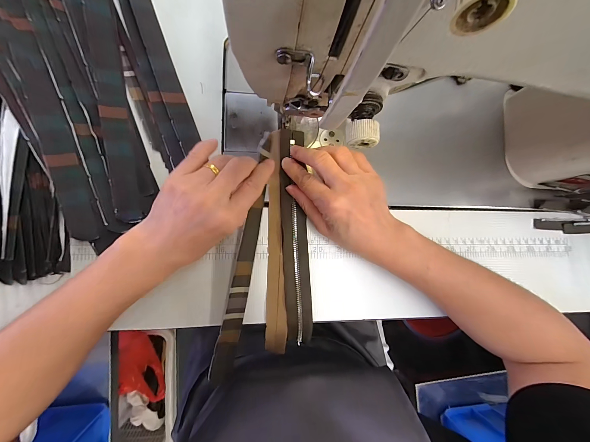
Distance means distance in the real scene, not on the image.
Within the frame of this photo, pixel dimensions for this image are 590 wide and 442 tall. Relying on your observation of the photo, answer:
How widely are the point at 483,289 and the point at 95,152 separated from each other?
39.0cm

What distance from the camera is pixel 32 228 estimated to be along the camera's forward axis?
0.738 ft

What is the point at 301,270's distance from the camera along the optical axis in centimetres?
26.6

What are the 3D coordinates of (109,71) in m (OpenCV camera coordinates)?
(-0.180, -0.145, 0.249)

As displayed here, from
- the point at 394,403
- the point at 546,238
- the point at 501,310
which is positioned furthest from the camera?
the point at 546,238

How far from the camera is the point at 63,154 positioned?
0.229 meters

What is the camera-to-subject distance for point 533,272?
0.306 meters

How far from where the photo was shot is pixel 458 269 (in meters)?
0.248

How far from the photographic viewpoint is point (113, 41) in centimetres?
25.2

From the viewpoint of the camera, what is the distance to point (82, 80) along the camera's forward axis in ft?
0.785

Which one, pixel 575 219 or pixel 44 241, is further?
pixel 575 219

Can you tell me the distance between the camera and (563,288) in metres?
0.314

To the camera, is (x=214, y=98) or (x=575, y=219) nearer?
(x=214, y=98)

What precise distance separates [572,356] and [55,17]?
1.850 feet

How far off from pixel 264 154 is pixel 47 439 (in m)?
0.527

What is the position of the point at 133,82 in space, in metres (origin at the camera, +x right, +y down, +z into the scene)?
(-0.162, -0.139, 0.258)

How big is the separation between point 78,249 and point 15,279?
1.96 inches

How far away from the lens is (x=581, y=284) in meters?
0.315

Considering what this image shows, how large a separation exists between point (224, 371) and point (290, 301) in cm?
9.3

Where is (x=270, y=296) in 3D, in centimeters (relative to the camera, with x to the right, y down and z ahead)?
(-2.5, 7.8, 26.4)

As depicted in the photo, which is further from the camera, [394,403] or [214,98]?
[214,98]

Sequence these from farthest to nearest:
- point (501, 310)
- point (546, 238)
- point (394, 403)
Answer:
point (546, 238)
point (501, 310)
point (394, 403)

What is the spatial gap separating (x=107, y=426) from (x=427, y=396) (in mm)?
627
